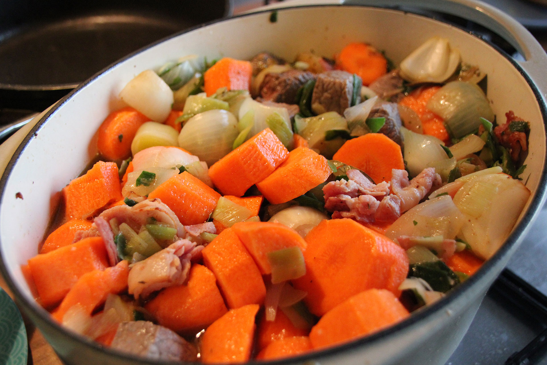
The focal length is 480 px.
**Question:** Do you know how wide the white onion piece seen at <490, 210> is, in centimetres?
**Answer:** 3.5cm

**Question:** I need to know which of the sliced carrot seen at <348, 263> and the green leek piece seen at <230, 212> is farther from the camera.
**Answer:** the green leek piece

**Question:** Compute the real length of the sliced carrot seen at <348, 263>. (Unit: centimetres)
**Answer:** 4.6cm

**Question:** For my depth test, please say which of the white onion piece seen at <490, 210> and the chunk of beef seen at <153, 342> is the farther object.
**Answer:** the white onion piece

